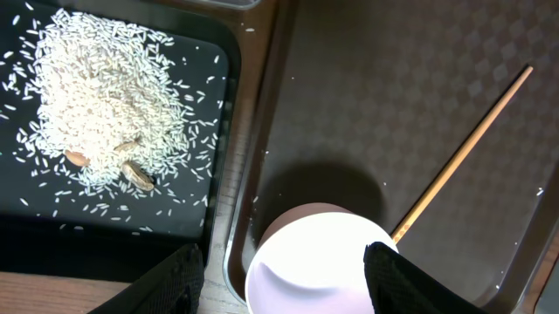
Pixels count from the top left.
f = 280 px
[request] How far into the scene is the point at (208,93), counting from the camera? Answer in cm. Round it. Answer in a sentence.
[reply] It's about 21 centimeters away.
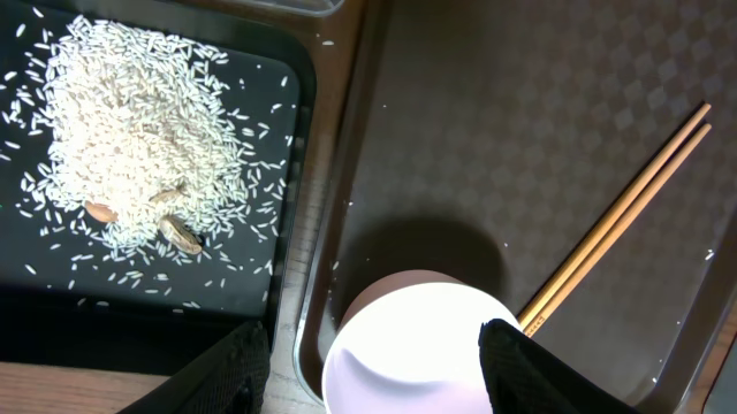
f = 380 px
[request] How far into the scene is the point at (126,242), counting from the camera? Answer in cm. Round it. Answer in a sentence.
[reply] It's about 22 centimeters away.
